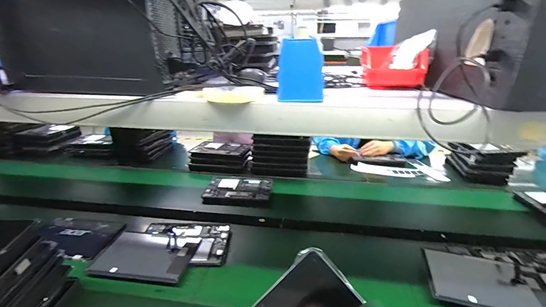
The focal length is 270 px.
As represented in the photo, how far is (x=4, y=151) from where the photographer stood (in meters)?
1.59

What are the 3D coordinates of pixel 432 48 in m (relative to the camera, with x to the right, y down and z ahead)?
(0.296, -0.194, 0.503)

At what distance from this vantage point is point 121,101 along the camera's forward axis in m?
0.45

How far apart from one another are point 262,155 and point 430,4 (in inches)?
32.61

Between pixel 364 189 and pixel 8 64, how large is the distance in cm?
115.8

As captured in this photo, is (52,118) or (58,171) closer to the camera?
(52,118)

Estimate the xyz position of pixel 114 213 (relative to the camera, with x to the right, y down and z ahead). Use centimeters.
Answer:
(-57.1, 21.5, 97.9)

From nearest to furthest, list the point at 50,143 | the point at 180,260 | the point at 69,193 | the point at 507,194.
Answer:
the point at 180,260 → the point at 507,194 → the point at 69,193 → the point at 50,143

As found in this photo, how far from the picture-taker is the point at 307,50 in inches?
15.22

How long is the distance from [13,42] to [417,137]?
28.24 inches

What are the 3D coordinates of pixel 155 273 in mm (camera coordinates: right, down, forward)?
(-293, 299, 680)

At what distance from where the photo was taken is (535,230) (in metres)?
0.86

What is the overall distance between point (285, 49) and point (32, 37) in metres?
0.48

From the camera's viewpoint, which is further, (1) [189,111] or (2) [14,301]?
(2) [14,301]

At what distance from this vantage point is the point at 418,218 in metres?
1.05

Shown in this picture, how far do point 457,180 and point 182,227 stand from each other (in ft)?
3.69

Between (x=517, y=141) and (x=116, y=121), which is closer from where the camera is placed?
(x=517, y=141)

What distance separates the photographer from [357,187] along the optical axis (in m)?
1.17

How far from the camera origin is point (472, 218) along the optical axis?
0.96 m

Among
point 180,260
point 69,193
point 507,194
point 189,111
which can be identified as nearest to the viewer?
point 189,111

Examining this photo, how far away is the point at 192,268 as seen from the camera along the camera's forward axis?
700mm

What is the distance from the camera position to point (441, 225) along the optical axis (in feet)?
3.29

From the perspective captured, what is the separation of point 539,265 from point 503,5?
27.29 inches
